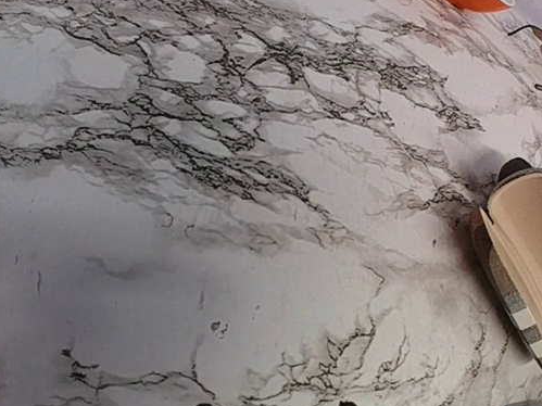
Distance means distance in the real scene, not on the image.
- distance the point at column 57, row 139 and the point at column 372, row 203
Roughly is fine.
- A straight line from the point at column 57, row 139 to the point at column 372, row 203 would be 17 cm long.
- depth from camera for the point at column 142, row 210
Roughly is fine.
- The camera depth at the point at column 142, row 210 is 15 cm.
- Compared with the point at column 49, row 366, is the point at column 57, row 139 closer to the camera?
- no
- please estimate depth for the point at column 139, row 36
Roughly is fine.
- From the lens, the point at column 139, row 36 is about 17 cm away.
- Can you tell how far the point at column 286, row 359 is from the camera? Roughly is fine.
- Seen from the camera, the point at column 286, row 359 lies at a depth of 15 cm.
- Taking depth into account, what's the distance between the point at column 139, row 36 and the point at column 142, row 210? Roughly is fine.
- distance from the point at column 139, row 36 to the point at column 142, row 210 is roughly 10 cm
